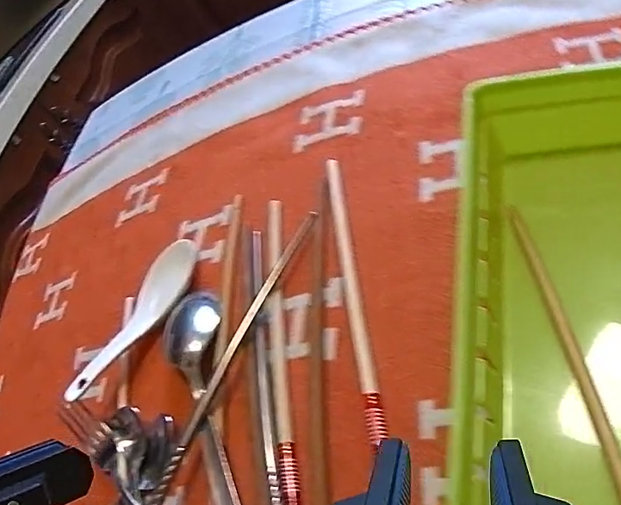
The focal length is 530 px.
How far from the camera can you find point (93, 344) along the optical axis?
13.84 inches

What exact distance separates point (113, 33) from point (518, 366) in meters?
0.92

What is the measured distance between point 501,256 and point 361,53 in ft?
0.73

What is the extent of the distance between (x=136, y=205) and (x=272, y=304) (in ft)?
0.66

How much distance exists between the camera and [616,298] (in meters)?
0.18

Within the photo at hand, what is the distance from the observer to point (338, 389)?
23.0cm

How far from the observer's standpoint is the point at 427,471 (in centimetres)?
18.9

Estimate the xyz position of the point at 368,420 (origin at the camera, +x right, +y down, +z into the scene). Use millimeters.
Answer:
(23, 69, 210)

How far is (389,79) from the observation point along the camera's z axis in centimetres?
33.9

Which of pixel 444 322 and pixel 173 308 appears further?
pixel 173 308

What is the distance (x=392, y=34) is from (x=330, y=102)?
0.08m

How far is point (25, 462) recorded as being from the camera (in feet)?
0.51

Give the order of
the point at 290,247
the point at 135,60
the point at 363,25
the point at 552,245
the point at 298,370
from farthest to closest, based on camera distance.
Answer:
the point at 135,60
the point at 363,25
the point at 290,247
the point at 298,370
the point at 552,245

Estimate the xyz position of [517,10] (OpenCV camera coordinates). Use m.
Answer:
(0.133, -0.176, 0.325)

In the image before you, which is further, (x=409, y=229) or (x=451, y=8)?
(x=451, y=8)

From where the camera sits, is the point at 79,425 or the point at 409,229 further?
the point at 79,425

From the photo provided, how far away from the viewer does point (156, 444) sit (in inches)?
10.19

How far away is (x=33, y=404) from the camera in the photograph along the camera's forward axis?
0.36m

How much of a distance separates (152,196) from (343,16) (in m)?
0.22

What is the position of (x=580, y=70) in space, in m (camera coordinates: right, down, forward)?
(0.114, -0.086, 0.204)

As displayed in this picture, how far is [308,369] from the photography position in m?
0.24

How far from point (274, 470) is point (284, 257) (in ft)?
0.37

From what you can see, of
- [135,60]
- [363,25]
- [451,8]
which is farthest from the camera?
[135,60]
